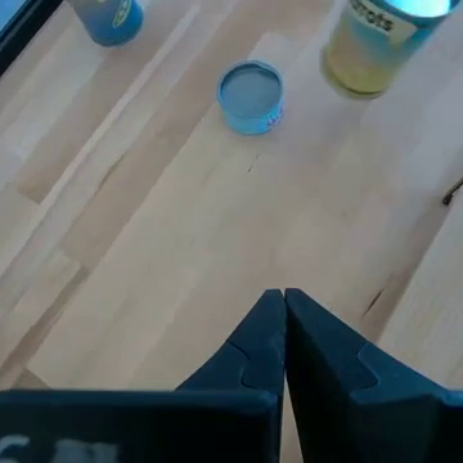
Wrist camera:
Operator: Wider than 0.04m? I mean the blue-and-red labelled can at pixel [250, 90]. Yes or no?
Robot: Yes.
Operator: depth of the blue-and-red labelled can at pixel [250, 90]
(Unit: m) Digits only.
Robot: 0.410
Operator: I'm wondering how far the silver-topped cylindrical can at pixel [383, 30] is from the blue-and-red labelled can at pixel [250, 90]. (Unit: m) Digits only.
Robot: 0.159
